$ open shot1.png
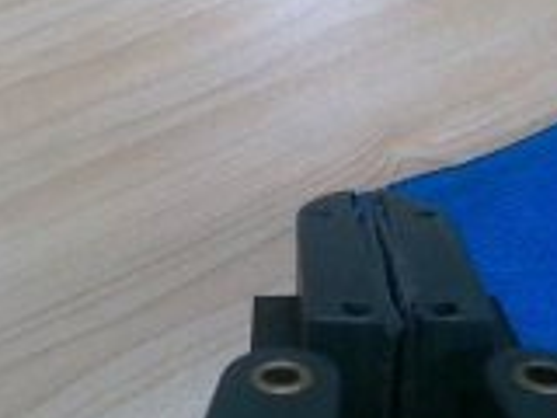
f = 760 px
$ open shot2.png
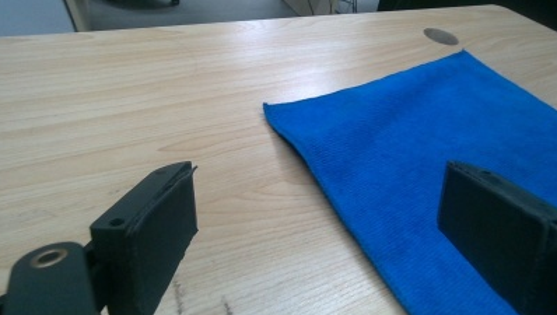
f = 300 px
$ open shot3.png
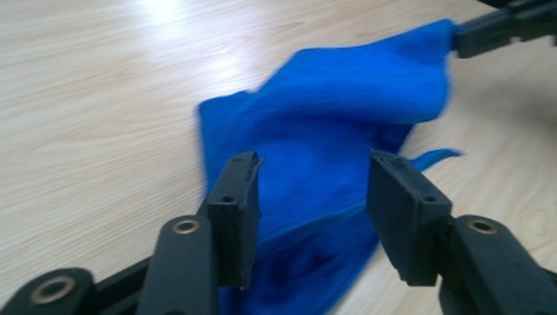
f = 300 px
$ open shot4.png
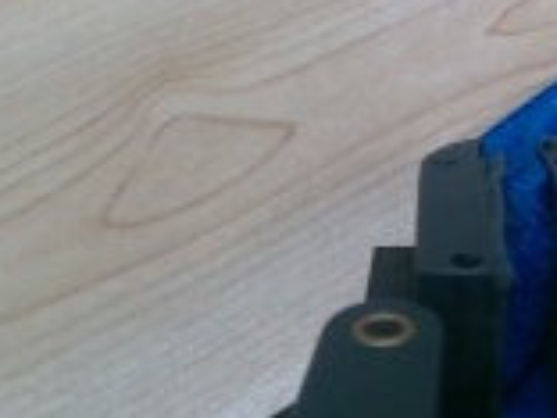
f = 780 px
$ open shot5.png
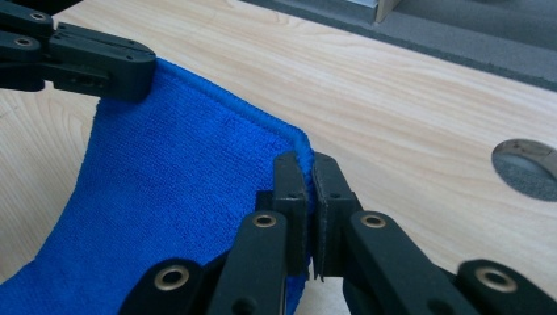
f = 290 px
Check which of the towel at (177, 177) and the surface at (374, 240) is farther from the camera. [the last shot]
towel at (177, 177)
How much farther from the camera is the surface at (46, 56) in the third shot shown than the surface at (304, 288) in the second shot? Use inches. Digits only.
3.5
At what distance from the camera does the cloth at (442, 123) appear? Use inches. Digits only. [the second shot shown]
10.6
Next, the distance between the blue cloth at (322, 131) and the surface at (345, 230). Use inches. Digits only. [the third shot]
2.4
